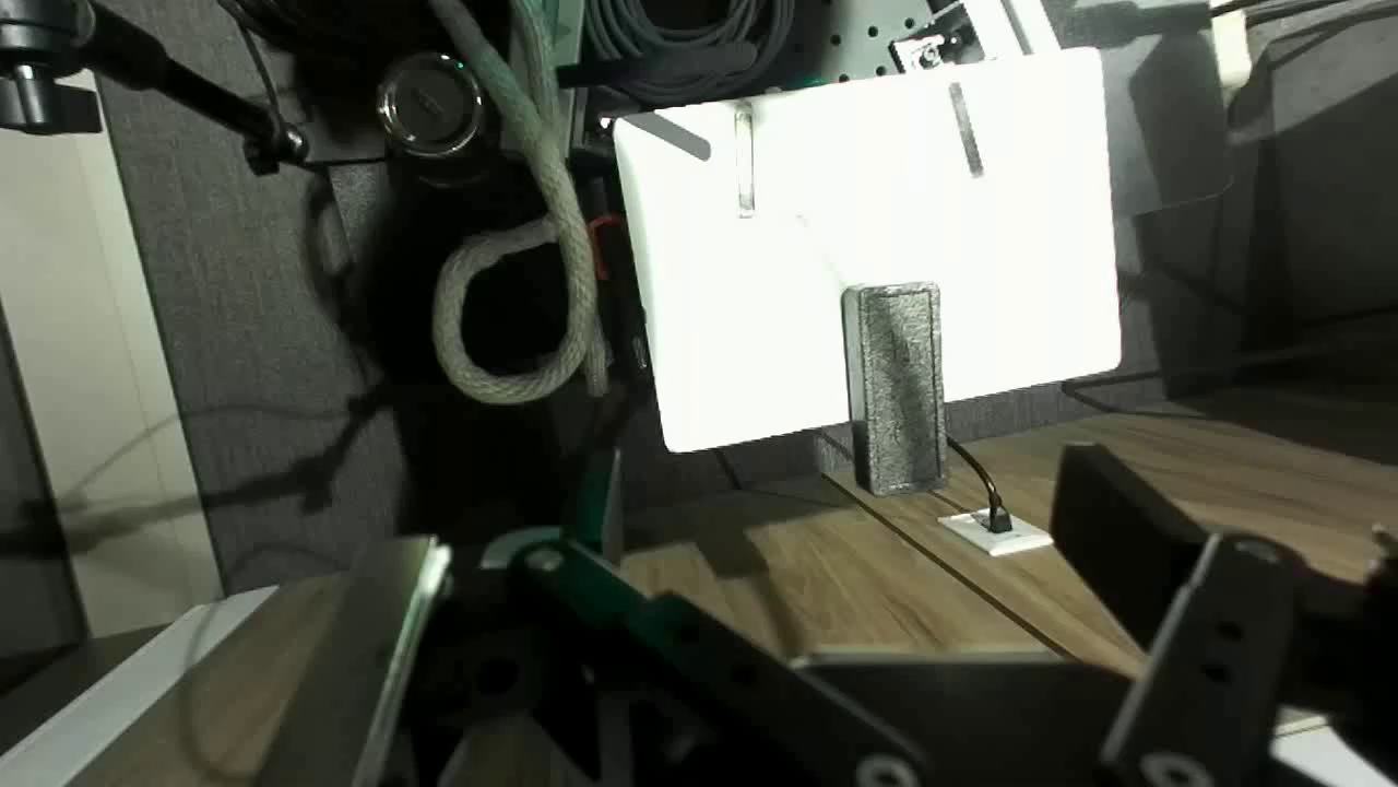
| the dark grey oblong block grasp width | 5.7 cm |
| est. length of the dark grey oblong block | 12.7 cm |
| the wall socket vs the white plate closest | the white plate |
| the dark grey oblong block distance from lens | 48.6 cm |
